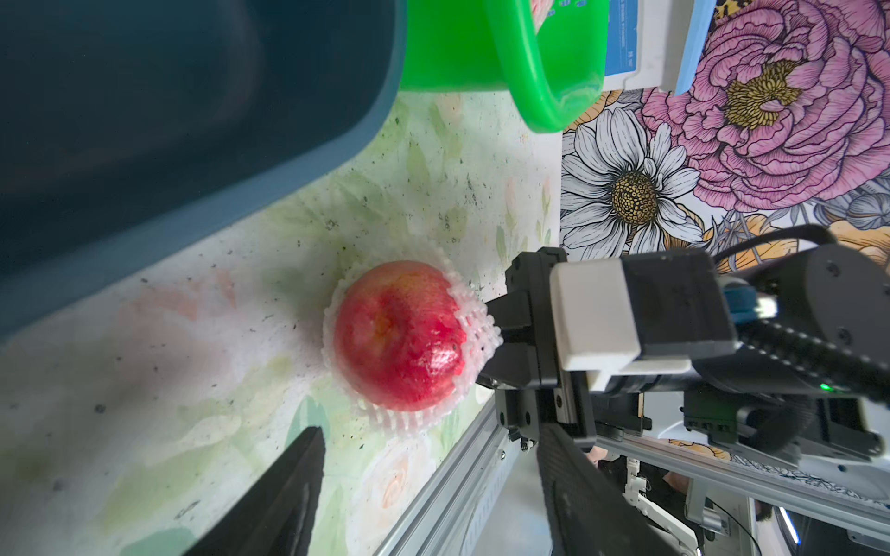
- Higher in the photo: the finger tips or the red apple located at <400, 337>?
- The red apple located at <400, 337>.
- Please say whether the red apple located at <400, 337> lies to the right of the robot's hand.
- No.
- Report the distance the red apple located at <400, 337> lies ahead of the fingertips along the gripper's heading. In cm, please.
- Approximately 3.5 cm.
